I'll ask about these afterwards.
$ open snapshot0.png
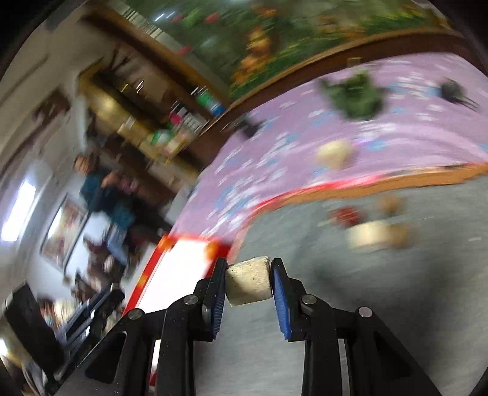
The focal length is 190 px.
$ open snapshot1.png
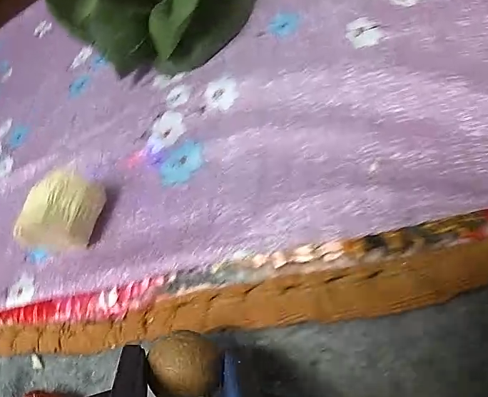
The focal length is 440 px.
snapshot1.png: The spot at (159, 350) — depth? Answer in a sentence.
The range from the camera to the spot at (159, 350) is 11.1 cm.
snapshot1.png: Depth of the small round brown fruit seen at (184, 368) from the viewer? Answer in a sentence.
Relative to the camera, the small round brown fruit seen at (184, 368) sits at a depth of 10.7 cm.
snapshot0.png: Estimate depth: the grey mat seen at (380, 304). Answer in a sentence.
The estimated depth of the grey mat seen at (380, 304) from the camera is 11.2 cm.
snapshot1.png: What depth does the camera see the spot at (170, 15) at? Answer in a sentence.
The z-distance from the camera to the spot at (170, 15) is 24.0 cm.
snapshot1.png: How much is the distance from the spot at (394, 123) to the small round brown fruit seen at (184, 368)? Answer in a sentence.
The distance from the spot at (394, 123) to the small round brown fruit seen at (184, 368) is 12.0 cm.
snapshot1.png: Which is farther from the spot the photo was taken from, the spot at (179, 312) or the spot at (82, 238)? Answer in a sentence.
Depth comparison of the spot at (179, 312) and the spot at (82, 238): the farther is the spot at (82, 238).
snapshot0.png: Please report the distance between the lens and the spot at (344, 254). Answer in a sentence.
From the lens, the spot at (344, 254) is about 16.2 cm away.
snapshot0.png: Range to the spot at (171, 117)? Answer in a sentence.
Looking through the camera, the spot at (171, 117) is about 184.5 cm away.
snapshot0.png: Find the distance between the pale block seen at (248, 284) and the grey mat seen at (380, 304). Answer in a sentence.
The distance separating the pale block seen at (248, 284) and the grey mat seen at (380, 304) is roughly 11.2 cm.
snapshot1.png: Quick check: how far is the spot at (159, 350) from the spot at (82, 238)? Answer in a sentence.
The straight-line distance between the spot at (159, 350) and the spot at (82, 238) is 10.6 cm.
